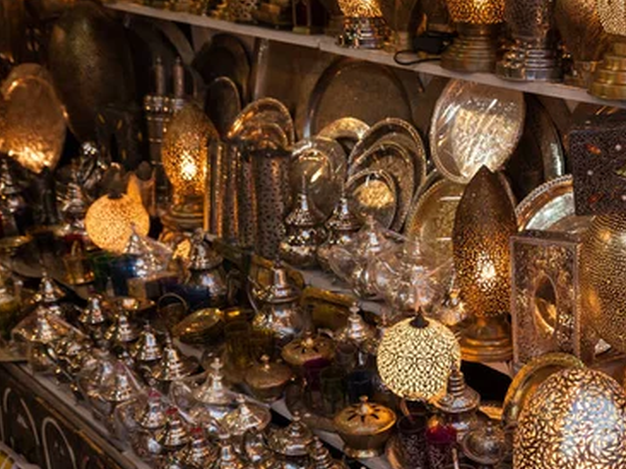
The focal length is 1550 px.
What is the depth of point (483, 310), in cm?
290.5
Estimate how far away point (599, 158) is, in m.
2.502
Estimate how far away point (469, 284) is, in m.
2.873
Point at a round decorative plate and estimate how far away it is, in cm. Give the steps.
Pixel: (474, 129)
Edge pixels: (438, 168), (510, 89)
Apparent size = sqrt((510 - 438)^2 + (168 - 89)^2) = 107 px
Physical size ≈ 21.2 cm
Distance = focal length * physical size / apparent size = 1550 * 21.2 / 107 = 307.1 cm
